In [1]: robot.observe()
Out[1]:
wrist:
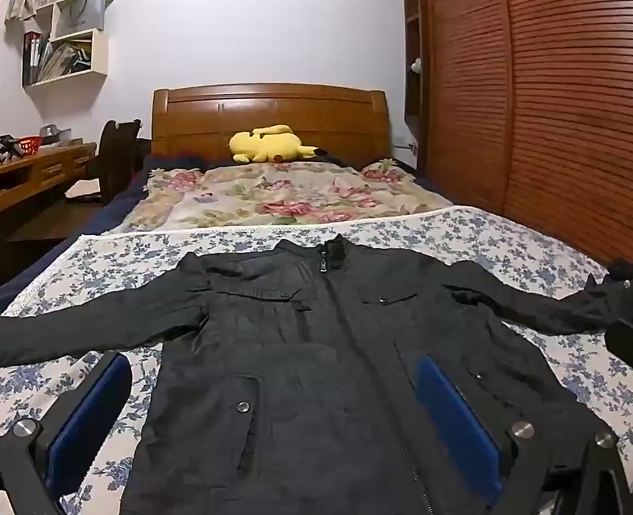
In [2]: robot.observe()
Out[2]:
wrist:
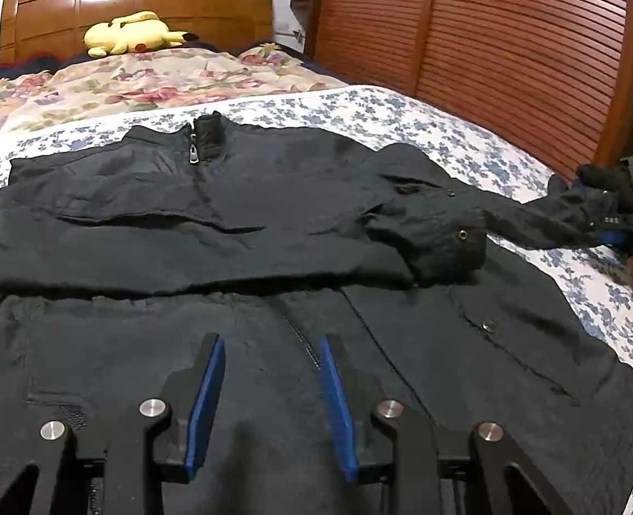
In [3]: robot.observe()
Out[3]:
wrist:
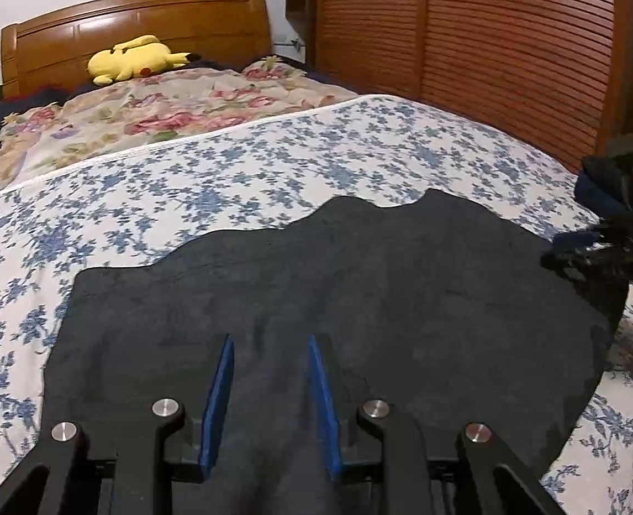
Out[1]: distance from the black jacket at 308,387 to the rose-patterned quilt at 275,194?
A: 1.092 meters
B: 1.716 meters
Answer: A: 1.092 meters
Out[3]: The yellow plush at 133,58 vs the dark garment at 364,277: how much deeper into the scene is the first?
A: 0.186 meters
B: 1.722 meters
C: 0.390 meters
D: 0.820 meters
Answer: D: 0.820 meters
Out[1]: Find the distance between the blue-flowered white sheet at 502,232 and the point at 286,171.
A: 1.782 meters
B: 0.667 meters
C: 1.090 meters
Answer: C: 1.090 meters
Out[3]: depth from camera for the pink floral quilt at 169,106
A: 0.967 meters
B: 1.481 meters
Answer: A: 0.967 meters
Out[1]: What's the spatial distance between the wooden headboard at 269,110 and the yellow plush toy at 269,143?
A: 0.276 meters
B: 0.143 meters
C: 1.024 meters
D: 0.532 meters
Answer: A: 0.276 meters
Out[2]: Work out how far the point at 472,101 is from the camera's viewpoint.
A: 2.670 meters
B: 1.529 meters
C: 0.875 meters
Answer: C: 0.875 meters
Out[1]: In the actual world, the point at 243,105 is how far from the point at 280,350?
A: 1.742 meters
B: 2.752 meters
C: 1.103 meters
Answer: A: 1.742 meters
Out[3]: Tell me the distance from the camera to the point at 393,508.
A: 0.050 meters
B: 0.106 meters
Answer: A: 0.050 meters
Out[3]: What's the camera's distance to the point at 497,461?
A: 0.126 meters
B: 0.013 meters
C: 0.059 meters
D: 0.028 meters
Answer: C: 0.059 meters
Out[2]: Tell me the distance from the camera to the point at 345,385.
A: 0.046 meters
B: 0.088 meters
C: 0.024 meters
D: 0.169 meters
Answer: B: 0.088 meters
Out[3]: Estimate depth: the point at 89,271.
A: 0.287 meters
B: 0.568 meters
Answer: A: 0.287 meters
